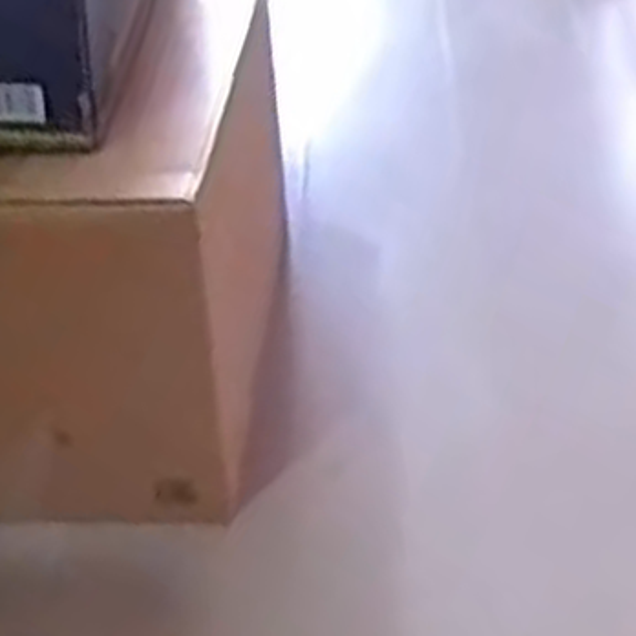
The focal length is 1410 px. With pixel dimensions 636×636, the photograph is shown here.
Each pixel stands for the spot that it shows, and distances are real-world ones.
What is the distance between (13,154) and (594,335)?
2.347ft

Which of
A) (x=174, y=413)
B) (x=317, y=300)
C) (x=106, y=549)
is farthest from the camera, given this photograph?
(x=317, y=300)

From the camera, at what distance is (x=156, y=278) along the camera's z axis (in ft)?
4.067

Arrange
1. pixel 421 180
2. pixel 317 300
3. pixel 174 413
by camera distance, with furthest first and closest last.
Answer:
1. pixel 421 180
2. pixel 317 300
3. pixel 174 413

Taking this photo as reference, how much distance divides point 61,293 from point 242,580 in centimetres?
28.4

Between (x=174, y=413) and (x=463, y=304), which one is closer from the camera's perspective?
(x=174, y=413)

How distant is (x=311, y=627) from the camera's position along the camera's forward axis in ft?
3.657

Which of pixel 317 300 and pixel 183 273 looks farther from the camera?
pixel 317 300

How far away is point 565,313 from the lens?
5.187ft

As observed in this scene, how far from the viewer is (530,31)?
203.3 centimetres

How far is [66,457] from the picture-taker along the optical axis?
51.41 inches

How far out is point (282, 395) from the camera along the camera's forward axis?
4.602 ft

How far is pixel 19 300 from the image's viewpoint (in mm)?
1180

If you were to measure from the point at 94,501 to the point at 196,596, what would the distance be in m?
0.228

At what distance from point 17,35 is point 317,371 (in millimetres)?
526

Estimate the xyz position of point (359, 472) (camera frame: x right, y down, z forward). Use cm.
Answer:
(3.5, 13.4, 123.3)

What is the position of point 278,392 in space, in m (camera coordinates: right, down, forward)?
(-0.039, 0.073, 1.407)

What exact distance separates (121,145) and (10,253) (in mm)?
129

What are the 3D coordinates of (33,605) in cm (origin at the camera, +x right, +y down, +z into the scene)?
(-23.6, 23.9, 117.5)

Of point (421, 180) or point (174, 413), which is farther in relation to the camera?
point (421, 180)

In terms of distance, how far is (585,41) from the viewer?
202.9 cm

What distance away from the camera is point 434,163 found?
1724 mm

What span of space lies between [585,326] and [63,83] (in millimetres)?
709
